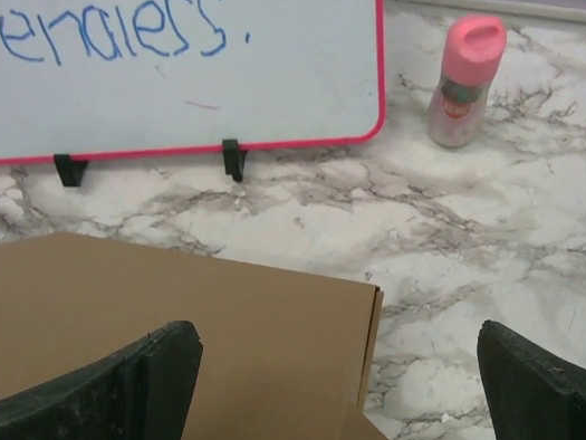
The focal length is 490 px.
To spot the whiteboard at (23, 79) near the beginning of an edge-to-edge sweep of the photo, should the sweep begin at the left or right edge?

left

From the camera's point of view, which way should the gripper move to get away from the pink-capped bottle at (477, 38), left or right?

left

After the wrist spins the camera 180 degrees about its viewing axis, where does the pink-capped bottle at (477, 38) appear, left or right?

left

